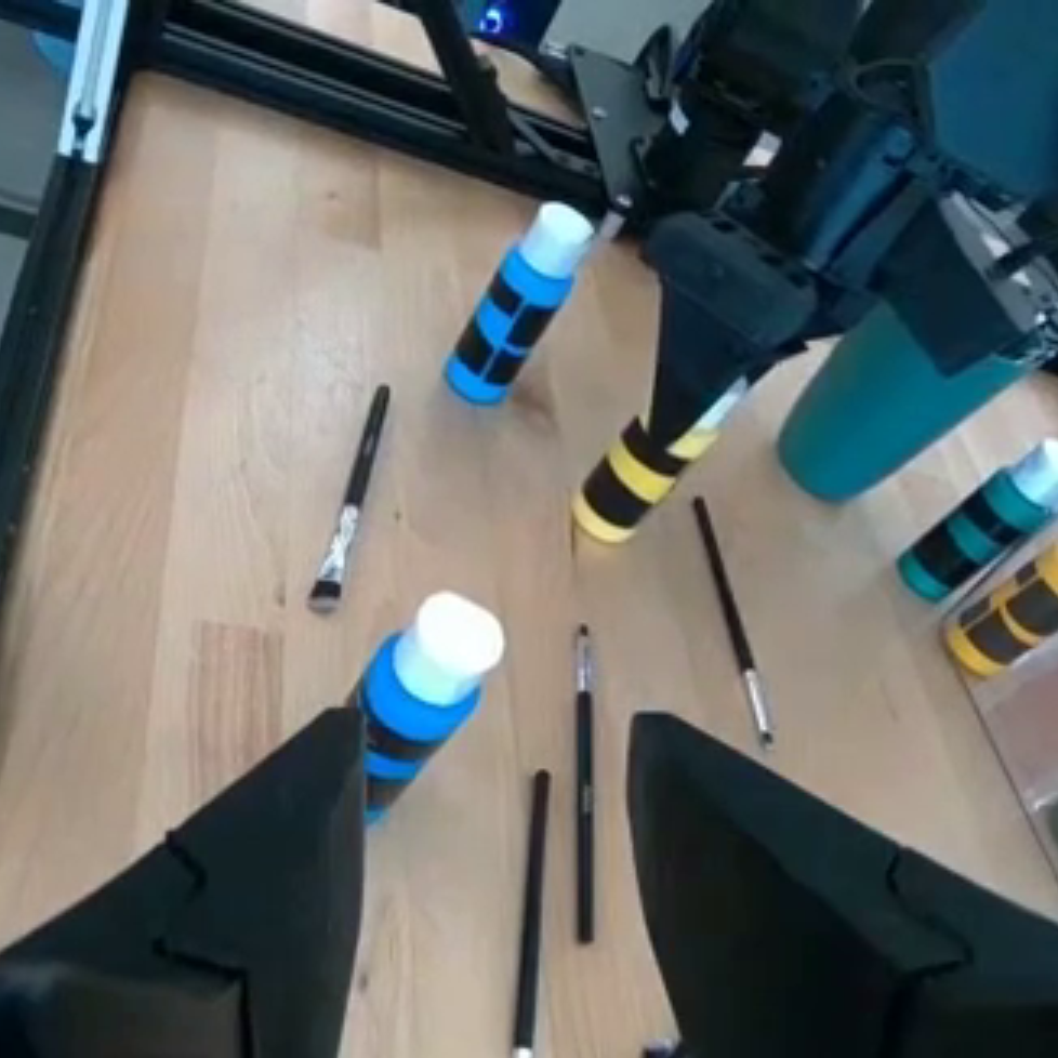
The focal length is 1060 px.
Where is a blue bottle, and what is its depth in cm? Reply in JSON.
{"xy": [533, 280], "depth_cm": 47.3}
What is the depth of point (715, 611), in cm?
50.0
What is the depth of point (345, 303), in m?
0.534
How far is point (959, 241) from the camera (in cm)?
37.3
